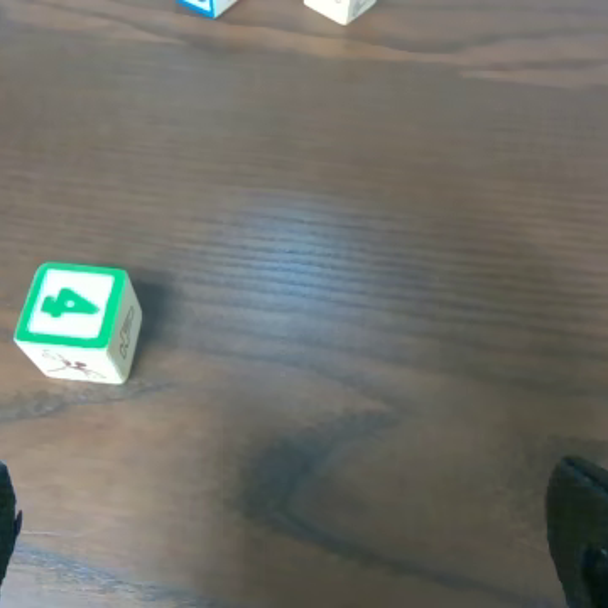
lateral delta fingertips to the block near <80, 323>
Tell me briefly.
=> Measured left/right from the fingertips, the block near <80, 323> sits 60mm left.
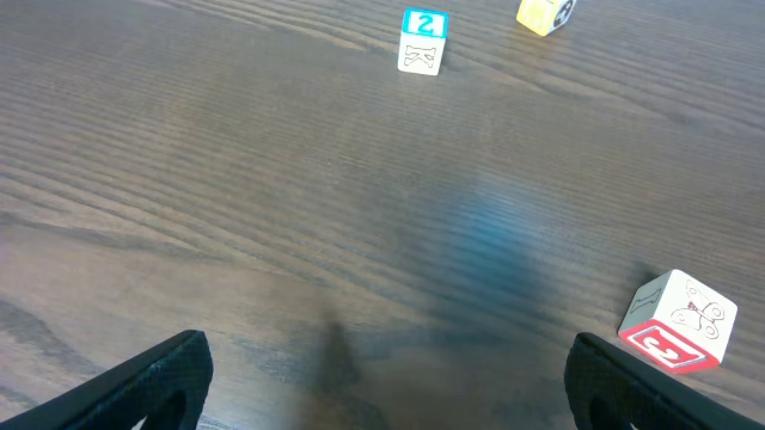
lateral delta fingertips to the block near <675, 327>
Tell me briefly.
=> Measured left/right from the fingertips, the block near <675, 327> sits 123mm right.
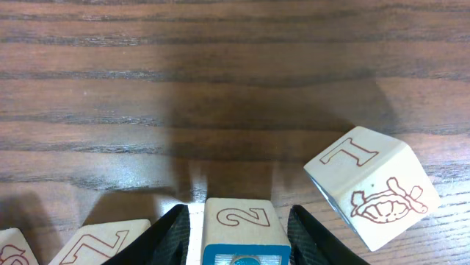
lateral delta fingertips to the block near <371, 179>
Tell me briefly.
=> Measured left/right from the fingertips, the block near <371, 179> sits 44mm right.
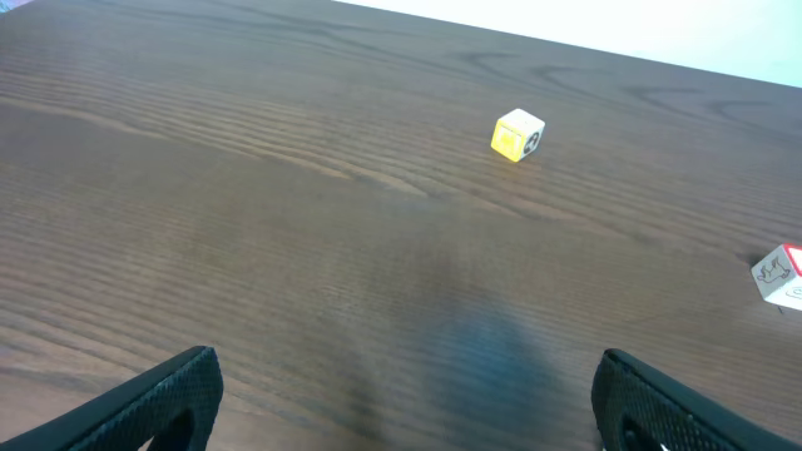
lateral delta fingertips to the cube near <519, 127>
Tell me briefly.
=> Measured left/right from the fingertips, the cube near <519, 127> sits 96mm right.
